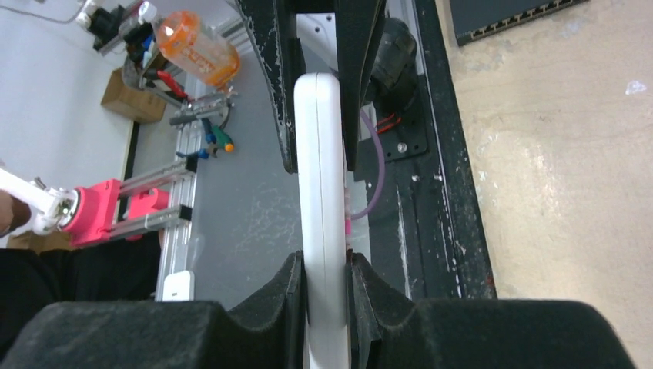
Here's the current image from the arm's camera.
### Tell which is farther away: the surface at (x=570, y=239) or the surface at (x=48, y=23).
the surface at (x=48, y=23)

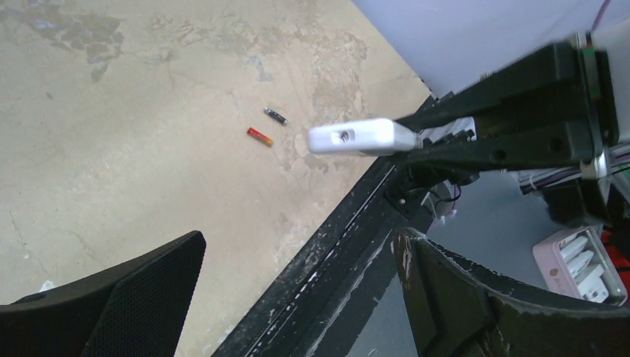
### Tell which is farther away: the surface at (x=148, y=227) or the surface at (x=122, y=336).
the surface at (x=148, y=227)

